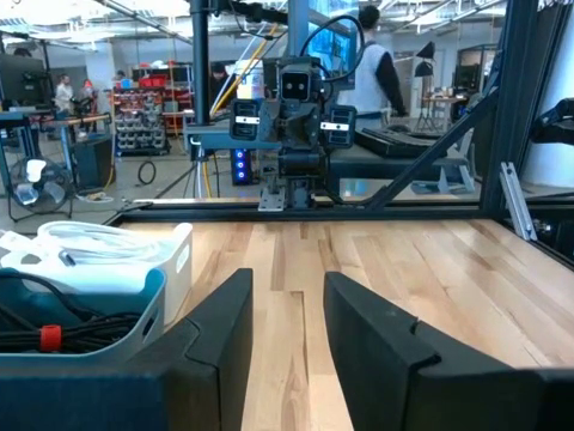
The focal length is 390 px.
Query: Which is nearer to us in this shot, pixel (x=386, y=334) or pixel (x=171, y=382)? Reply in plain English.
Result: Out of pixel (x=386, y=334) and pixel (x=171, y=382), closest to the camera is pixel (x=171, y=382).
Query: Which one is less deep in the scene, pixel (x=341, y=217) or pixel (x=95, y=76)? Reply in plain English.
Result: Comparing pixel (x=341, y=217) with pixel (x=95, y=76), the nearer to the camera is pixel (x=341, y=217).
Query: What is the depth value of pixel (x=512, y=347) (centimetres)? Reply in plain English.
Result: The distance between the lens and pixel (x=512, y=347) is 35.9 cm.
Query: How far off is pixel (x=122, y=56) from whoever took this picture (centimetres)? Reply in plain English.
Result: The depth of pixel (x=122, y=56) is 418.9 cm.
Query: Tell me the distance from the camera to pixel (x=134, y=95). (in centimetres) Reply in plain English.
Result: Along the camera's viewing axis, pixel (x=134, y=95) is 415.0 cm out.
